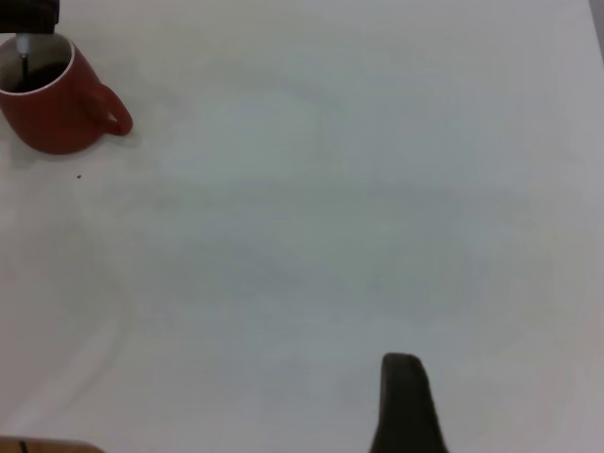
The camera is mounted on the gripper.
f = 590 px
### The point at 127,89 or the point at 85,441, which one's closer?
Pretty sure it's the point at 85,441.

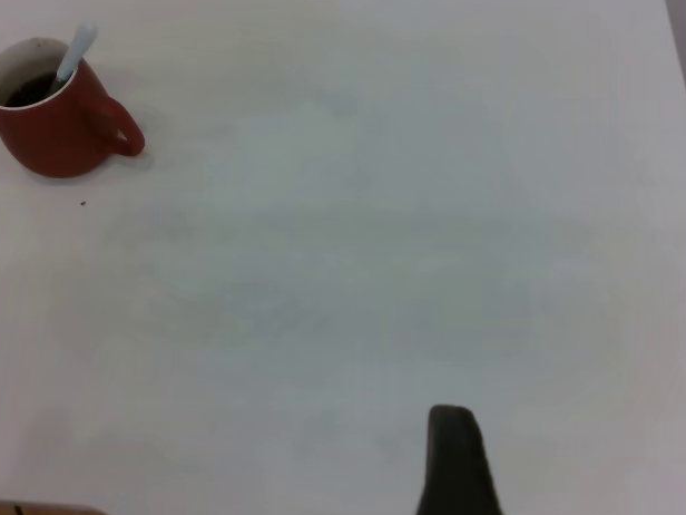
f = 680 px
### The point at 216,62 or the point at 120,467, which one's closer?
Pretty sure it's the point at 120,467.

